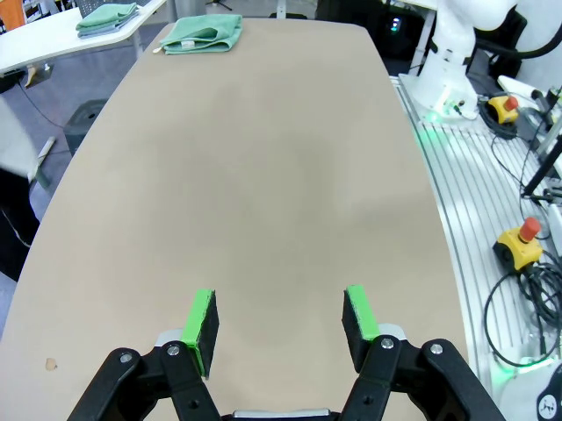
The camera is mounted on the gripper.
please estimate depth for pixel [385, 176]
Roughly is fine.
461 mm
What's the distance to pixel [74, 185] from the camera position? Roughly is fine.
438 mm
Are the camera and pixel [344, 80] less than 300 mm apart? Reply YES or NO.
NO
checking depth order, pixel [421, 125] or pixel [490, 393] nearer the camera?
pixel [490, 393]
Estimate the distance from the camera to pixel [360, 136]. Roughly is fine.
512 mm
How far is pixel [507, 158] from where the picture was taken? Roughly is fine.
723 mm
Could you work out the distance between pixel [490, 393] and pixel [360, 136]? Roughly is fine.
497 mm
